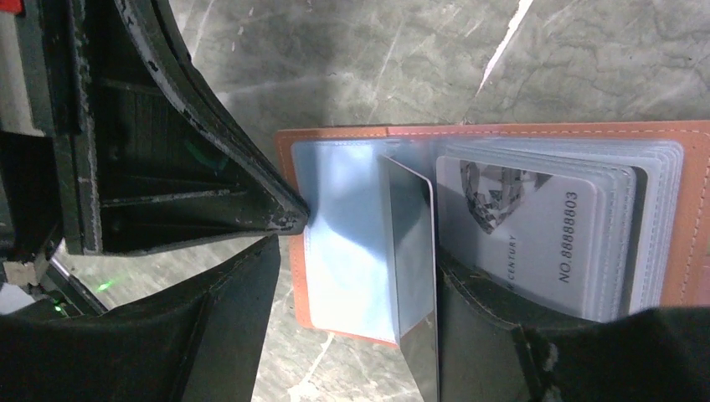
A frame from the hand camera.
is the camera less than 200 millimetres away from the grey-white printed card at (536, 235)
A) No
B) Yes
B
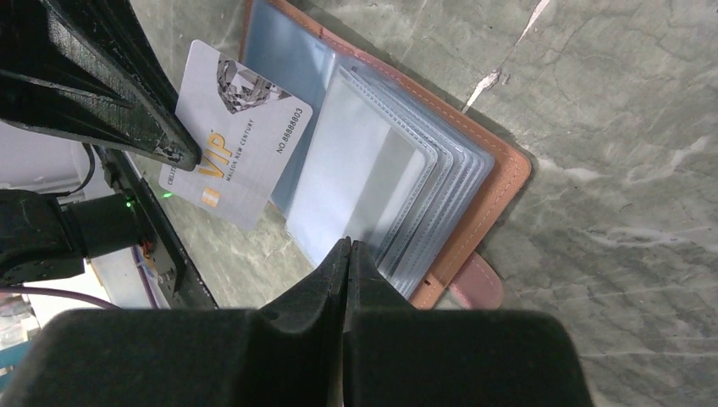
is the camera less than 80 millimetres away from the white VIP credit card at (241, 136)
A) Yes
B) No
B
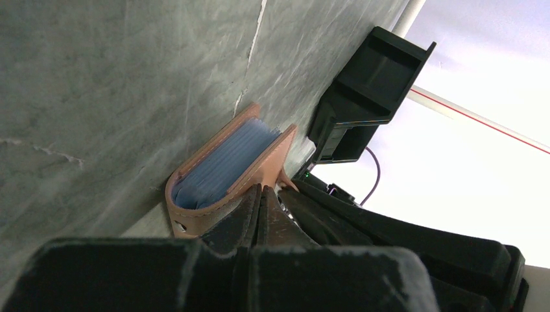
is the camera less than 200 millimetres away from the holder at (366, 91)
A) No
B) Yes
A
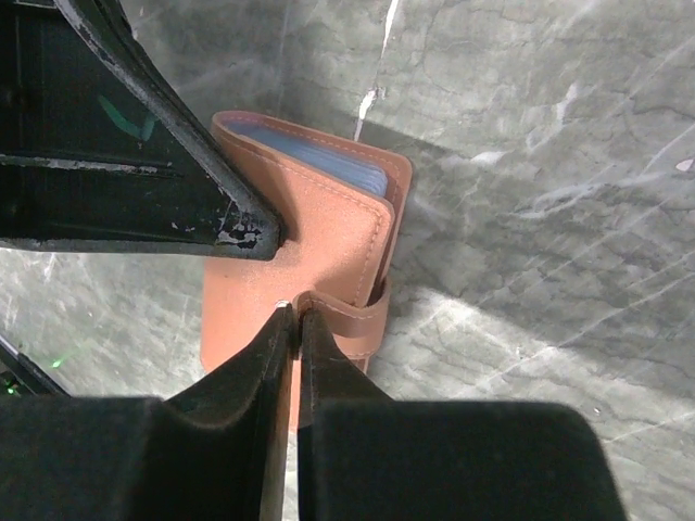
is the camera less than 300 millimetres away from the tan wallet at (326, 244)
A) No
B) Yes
B
